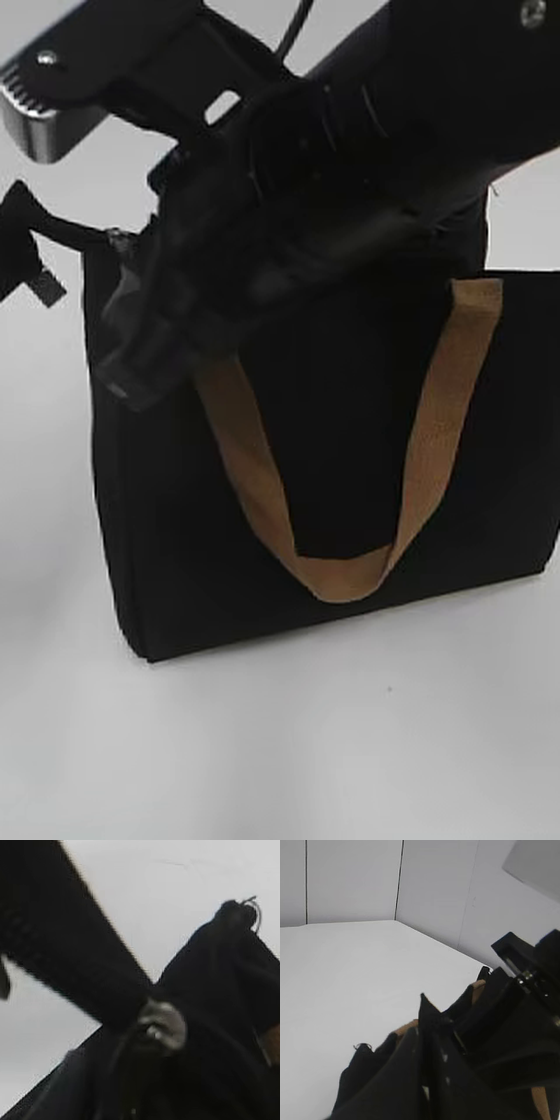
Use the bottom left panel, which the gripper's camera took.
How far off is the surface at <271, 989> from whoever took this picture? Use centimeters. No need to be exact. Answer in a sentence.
Looking through the camera, the surface at <271, 989> is about 13 centimeters away.
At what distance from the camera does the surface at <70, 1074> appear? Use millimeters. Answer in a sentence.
The surface at <70, 1074> is at a depth of 103 millimeters.
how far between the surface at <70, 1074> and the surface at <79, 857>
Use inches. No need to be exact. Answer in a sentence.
distance from the surface at <70, 1074> to the surface at <79, 857> is roughly 10 inches
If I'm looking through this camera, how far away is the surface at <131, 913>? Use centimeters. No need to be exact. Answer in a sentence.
The distance from the camera to the surface at <131, 913> is 34 centimeters.
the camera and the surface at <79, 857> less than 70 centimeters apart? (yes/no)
yes
